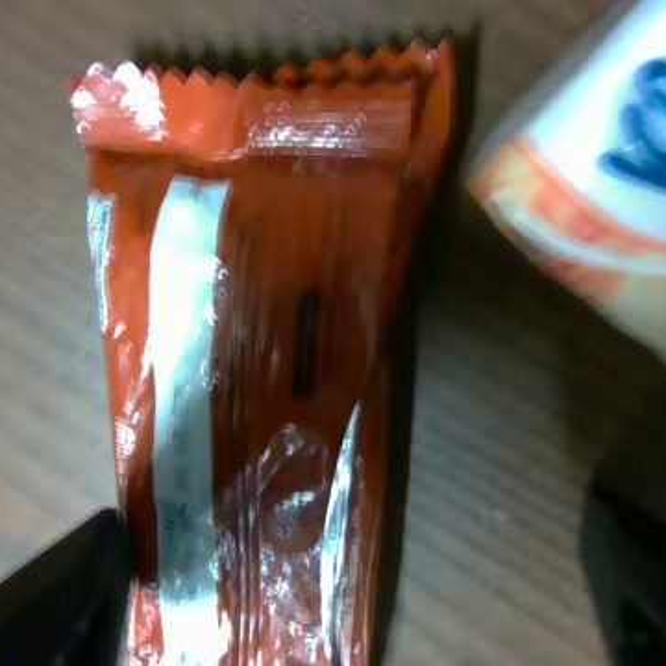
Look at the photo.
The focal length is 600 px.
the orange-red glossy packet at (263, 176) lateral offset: 1 centimeter to the left
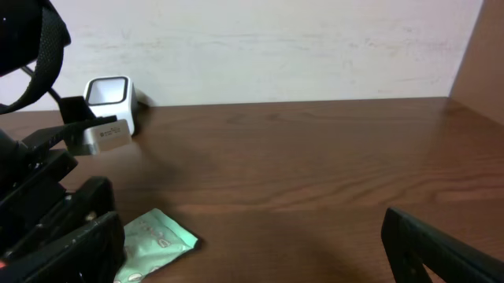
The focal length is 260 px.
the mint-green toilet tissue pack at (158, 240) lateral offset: 10 centimeters to the left
